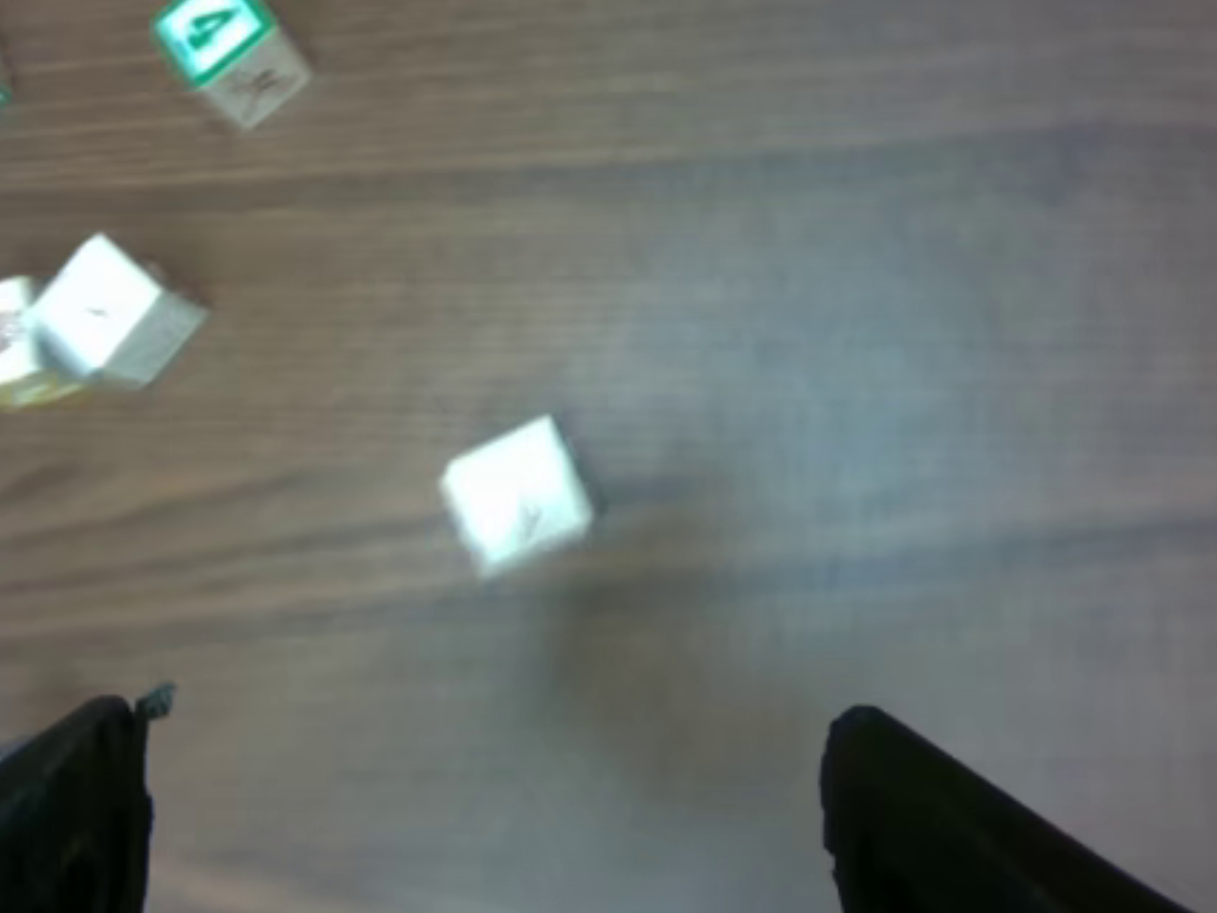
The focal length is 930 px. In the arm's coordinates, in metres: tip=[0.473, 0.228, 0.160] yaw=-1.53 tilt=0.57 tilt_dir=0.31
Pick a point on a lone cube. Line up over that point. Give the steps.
Lone cube: pixel (518, 495)
Spot straight below the gripper: (612, 622)
Gap right in the picture ≈ -0.022 m
Gap up in the picture ≈ 0.034 m
Picture right, in the arm's axes = (cos(yaw), sin(yaw)) = (cos(-1.53), sin(-1.53)) = (0.041, -0.999)
Picture up, in the arm's axes = (-sin(yaw), cos(yaw)) = (0.999, 0.041)
Move = gap right × picture right + gap up × picture up = -0.022 × (0.041, -0.999) + 0.034 × (0.999, 0.041) = (0.033, 0.023) m
New position = tip + move = (0.473, 0.228) + (0.033, 0.023) = (0.506, 0.251) m
Distance to move = √(0.033² + 0.023²) = 0.040 m
Lined up already (within 0.02 m)? 0.040 ≥ 0.02, so no
